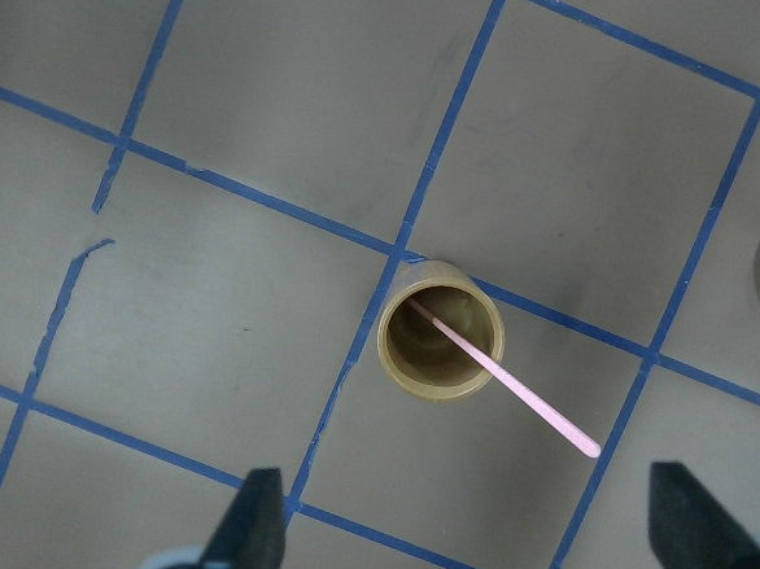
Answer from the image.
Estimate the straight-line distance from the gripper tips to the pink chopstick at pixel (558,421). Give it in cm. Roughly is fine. 18cm.
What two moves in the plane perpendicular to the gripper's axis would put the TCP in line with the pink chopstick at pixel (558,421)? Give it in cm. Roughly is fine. 6cm to the right; 5cm down.
